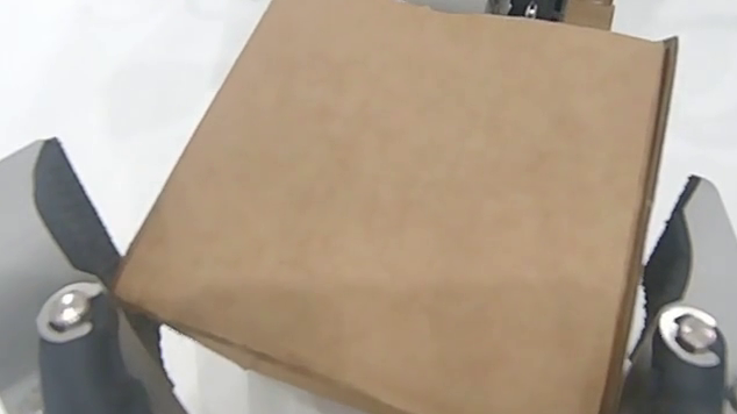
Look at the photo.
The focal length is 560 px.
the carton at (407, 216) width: 8.1 cm
